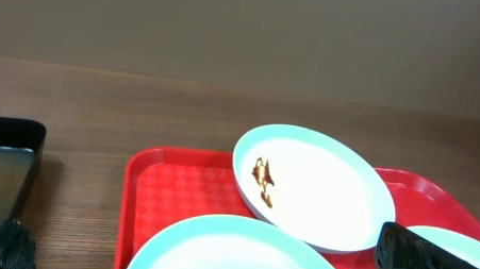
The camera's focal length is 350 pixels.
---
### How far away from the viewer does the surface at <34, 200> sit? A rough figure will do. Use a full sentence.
The range from the camera to the surface at <34, 200> is 30 centimeters.

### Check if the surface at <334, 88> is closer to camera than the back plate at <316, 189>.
no

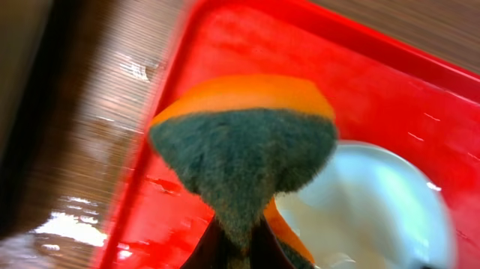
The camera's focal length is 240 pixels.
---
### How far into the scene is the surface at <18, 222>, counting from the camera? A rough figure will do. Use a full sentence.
From the viewpoint of this photo, the surface at <18, 222> is 20 centimeters away.

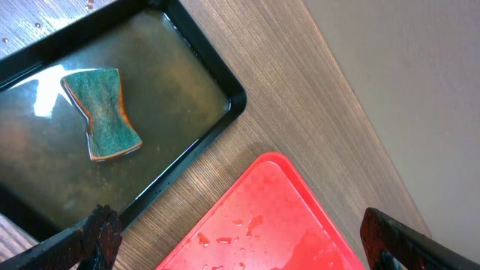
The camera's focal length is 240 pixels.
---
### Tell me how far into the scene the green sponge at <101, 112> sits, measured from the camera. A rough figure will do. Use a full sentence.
From the viewpoint of this photo, the green sponge at <101, 112> is 25 centimeters away.

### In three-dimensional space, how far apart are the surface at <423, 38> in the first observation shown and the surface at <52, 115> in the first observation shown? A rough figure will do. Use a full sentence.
The straight-line distance between the surface at <423, 38> in the first observation shown and the surface at <52, 115> in the first observation shown is 66 centimeters.

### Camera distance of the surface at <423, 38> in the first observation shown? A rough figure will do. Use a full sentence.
Measured from the camera, the surface at <423, 38> in the first observation shown is 68 centimeters away.

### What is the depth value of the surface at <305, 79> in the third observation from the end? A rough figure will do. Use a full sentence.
Measured from the camera, the surface at <305, 79> in the third observation from the end is 67 centimeters away.

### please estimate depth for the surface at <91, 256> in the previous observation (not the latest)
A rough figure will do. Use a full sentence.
The surface at <91, 256> in the previous observation (not the latest) sits 20 centimeters from the camera.

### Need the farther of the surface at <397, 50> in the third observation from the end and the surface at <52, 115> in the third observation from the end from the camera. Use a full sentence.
Measured from the camera, the farther of the surface at <397, 50> in the third observation from the end and the surface at <52, 115> in the third observation from the end is the surface at <397, 50> in the third observation from the end.

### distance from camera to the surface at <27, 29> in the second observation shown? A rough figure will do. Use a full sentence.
In camera coordinates, the surface at <27, 29> in the second observation shown has a depth of 19 centimeters.

